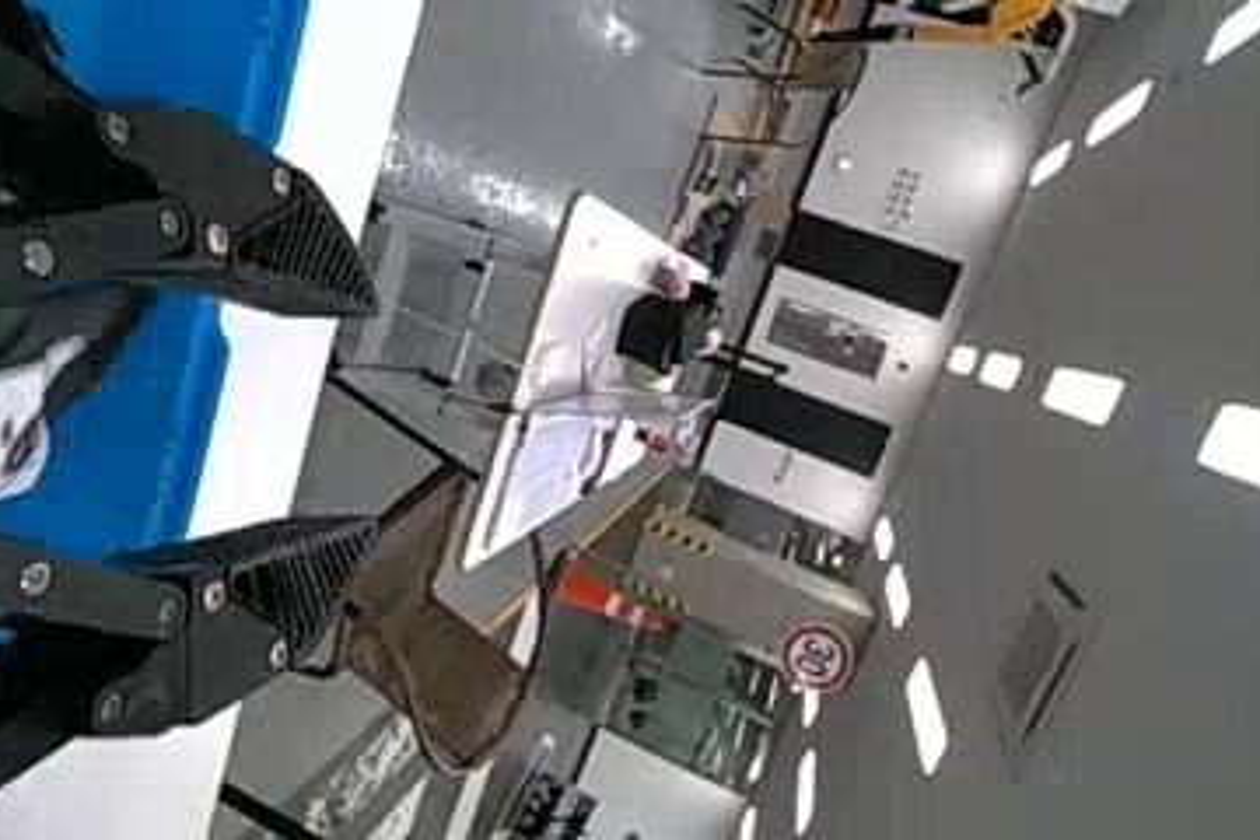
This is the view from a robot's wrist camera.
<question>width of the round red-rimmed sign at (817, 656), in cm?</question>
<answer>Somewhere near 45.0 cm.</answer>
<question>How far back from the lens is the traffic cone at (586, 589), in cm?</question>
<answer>Roughly 492.4 cm from the viewpoint.</answer>
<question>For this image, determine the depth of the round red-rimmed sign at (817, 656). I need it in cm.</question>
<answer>Its depth is about 498.0 cm.</answer>
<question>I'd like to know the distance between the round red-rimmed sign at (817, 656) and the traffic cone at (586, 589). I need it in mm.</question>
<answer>My estimate is 1585 mm.</answer>
